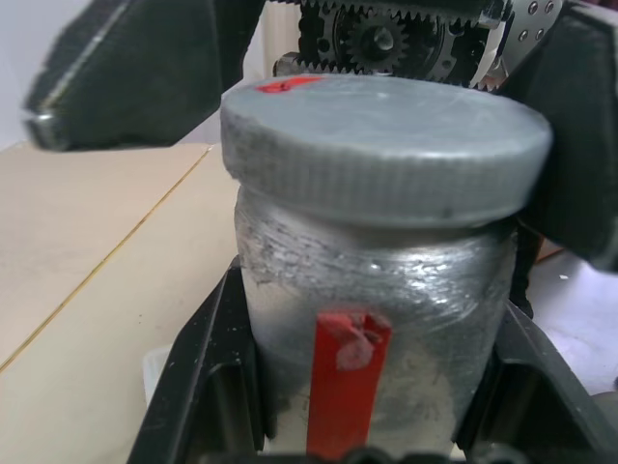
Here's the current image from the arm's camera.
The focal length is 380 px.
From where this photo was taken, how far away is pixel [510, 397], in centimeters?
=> 6.1
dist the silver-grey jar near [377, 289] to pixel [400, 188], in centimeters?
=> 1.4
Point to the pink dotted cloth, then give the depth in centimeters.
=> not visible
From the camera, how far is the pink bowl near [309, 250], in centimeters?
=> pink bowl not found
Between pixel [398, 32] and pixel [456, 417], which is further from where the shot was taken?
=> pixel [398, 32]
